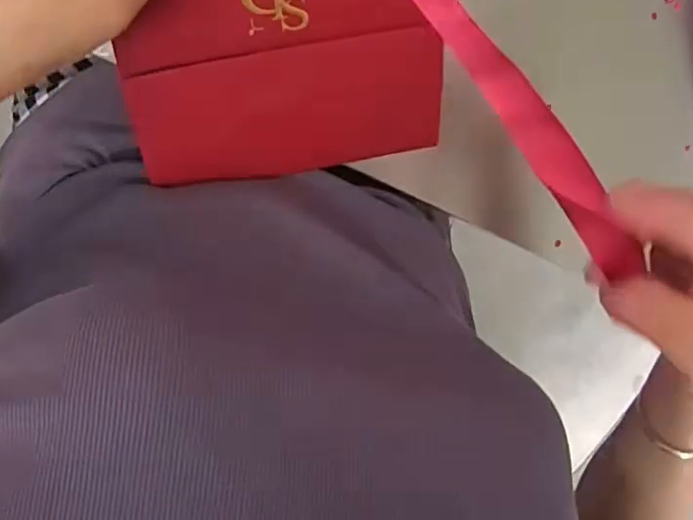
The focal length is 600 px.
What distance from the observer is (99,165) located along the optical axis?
28.2 centimetres

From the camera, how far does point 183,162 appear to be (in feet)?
0.858

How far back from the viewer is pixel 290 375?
0.203m

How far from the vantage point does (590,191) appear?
0.213m

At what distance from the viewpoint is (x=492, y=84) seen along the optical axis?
0.686ft

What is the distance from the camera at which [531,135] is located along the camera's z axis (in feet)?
0.706
